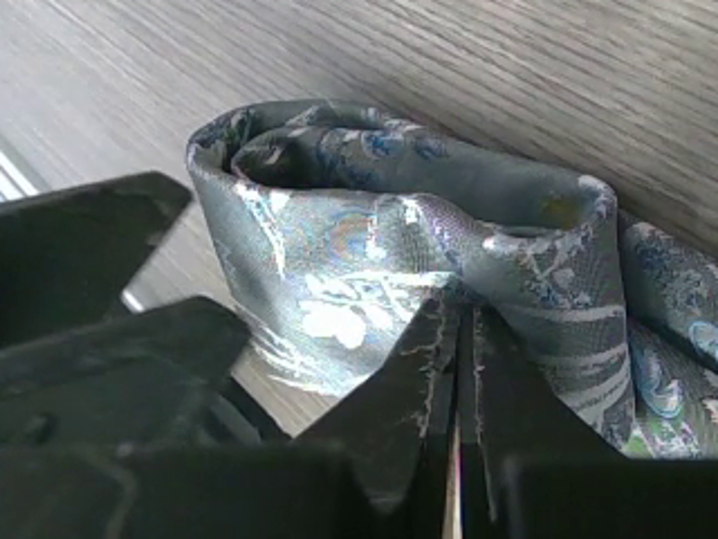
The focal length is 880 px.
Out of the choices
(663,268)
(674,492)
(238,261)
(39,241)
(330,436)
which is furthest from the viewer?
(39,241)

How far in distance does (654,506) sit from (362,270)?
0.12 metres

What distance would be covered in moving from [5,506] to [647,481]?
0.99 inches

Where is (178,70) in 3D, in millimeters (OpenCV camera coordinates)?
(-49, -55, 249)

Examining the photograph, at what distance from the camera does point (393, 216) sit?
0.14 metres

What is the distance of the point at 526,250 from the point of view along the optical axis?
125mm

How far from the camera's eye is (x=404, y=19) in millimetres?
157

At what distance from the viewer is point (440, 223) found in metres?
0.13

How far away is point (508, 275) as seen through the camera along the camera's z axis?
12.7 centimetres

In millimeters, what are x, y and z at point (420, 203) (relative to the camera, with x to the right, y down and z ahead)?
(10, -10, 137)

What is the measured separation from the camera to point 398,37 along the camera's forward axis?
0.529ft

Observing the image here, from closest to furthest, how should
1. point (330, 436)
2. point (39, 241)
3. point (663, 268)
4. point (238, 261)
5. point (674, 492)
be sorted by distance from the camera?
point (674, 492) → point (330, 436) → point (663, 268) → point (238, 261) → point (39, 241)

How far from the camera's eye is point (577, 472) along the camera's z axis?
40 millimetres

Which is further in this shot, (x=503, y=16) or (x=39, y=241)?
(x=39, y=241)

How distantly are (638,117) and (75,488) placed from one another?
0.344 ft

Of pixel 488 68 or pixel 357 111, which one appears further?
pixel 357 111

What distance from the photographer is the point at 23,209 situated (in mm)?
209

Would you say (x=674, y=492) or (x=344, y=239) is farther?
(x=344, y=239)

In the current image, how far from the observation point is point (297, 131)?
167mm

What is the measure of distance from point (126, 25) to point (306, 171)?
0.418ft

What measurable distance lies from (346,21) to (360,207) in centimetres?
4.8

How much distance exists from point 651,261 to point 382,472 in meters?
0.07

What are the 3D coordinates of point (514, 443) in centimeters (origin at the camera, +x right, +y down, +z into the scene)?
(1.5, 1.7, 8.5)
